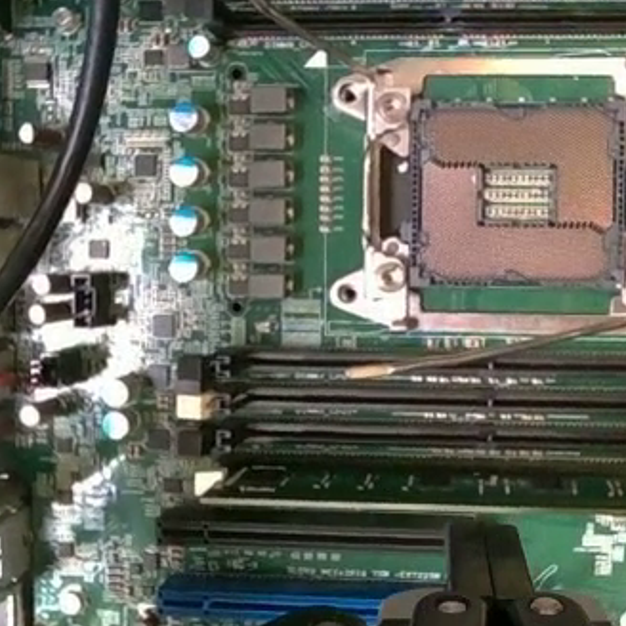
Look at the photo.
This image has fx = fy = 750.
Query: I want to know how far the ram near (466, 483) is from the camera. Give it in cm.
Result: 19.9
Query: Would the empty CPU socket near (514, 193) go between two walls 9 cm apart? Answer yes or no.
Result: Yes
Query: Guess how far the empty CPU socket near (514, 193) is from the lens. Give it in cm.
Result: 20.8
